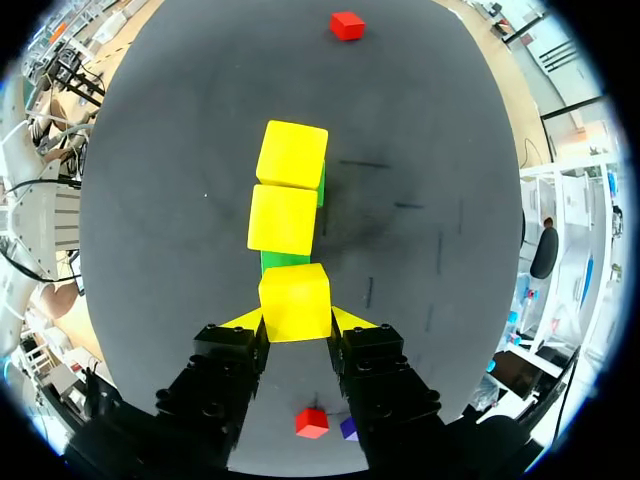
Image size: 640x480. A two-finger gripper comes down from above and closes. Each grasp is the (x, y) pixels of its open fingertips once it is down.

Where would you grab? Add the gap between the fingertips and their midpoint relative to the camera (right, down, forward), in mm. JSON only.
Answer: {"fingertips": [[244, 188], [330, 199]], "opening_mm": 53, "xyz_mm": [-11, -23, 124]}

